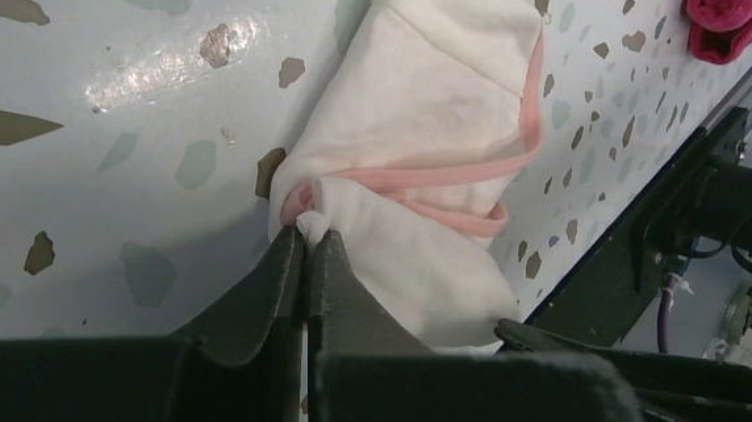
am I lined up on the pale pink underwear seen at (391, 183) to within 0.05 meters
yes

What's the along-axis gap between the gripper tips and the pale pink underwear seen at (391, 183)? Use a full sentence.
Counting only the direction the gripper points, the pale pink underwear seen at (391, 183) is ahead of the jaw tips by 0.024 meters.

